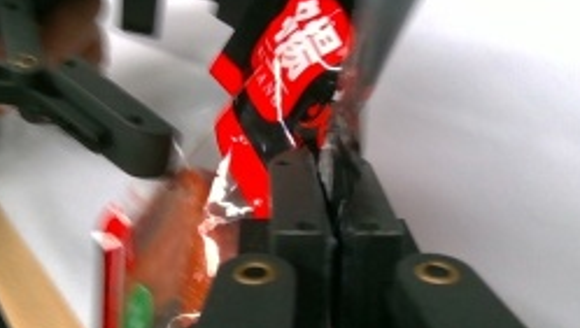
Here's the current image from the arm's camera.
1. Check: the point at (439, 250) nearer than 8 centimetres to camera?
no
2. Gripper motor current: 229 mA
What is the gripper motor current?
229 mA
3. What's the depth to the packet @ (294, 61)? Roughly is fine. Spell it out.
twelve centimetres
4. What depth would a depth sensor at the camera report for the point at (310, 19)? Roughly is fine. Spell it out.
twelve centimetres
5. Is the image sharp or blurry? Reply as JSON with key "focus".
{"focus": "blurry"}
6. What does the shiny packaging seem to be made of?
Thin plastic film
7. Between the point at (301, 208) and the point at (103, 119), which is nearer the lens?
the point at (301, 208)
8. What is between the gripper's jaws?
Part of a shiny plastic wrapper is between the gripper's jaws.
